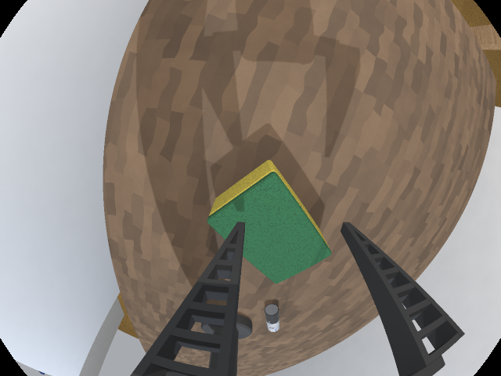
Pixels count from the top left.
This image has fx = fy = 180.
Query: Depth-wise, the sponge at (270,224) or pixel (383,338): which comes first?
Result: sponge at (270,224)
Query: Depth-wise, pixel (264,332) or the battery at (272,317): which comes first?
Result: battery at (272,317)
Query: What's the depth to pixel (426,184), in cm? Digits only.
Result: 15.6
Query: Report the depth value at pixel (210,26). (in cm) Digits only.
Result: 10.4
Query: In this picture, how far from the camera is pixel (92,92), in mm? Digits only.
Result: 322
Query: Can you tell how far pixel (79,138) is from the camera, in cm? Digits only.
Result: 34.3
